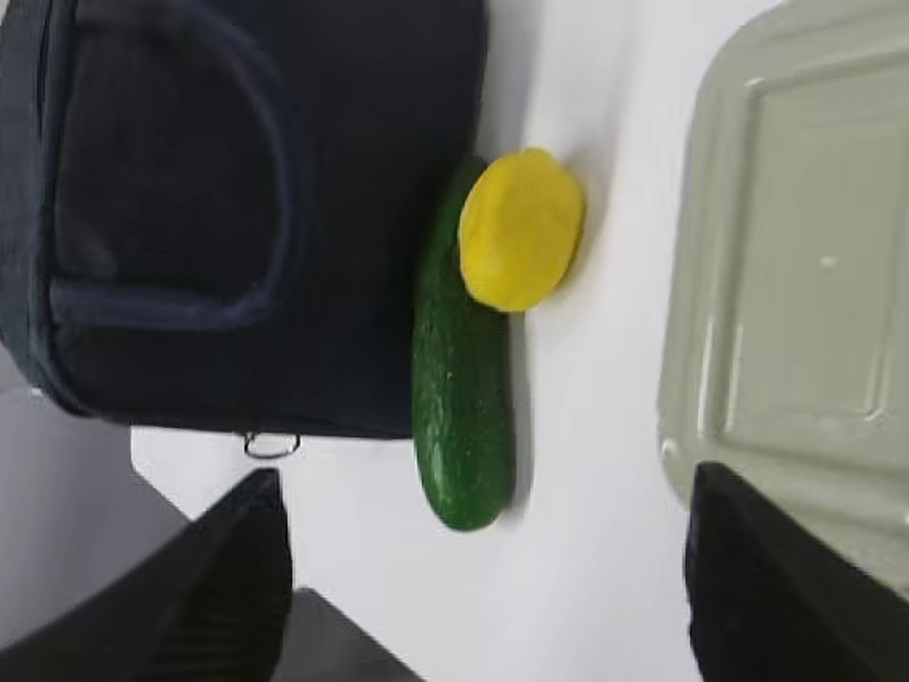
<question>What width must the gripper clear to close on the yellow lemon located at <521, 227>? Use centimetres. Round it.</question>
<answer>The yellow lemon located at <521, 227>: about 5 centimetres.</answer>
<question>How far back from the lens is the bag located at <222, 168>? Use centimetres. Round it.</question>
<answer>Its depth is about 32 centimetres.</answer>
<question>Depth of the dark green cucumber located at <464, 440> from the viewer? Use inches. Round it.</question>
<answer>It's about 14 inches away.</answer>
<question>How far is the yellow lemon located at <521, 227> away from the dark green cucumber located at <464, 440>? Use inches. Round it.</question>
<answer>4 inches</answer>
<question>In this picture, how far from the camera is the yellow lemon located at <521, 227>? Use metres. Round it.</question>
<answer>It's about 0.33 metres away.</answer>
